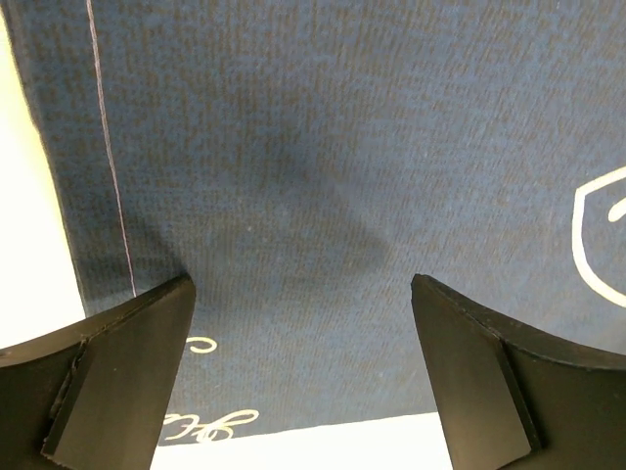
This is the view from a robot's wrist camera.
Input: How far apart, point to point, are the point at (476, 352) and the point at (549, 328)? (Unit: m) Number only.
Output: 0.173
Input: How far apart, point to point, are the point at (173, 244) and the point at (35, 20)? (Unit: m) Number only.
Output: 0.070
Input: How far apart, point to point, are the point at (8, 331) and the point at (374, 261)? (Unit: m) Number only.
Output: 0.143
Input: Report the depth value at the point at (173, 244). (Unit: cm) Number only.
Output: 13.2
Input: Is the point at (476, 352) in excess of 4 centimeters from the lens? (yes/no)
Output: Yes
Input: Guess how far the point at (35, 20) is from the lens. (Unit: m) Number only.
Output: 0.086
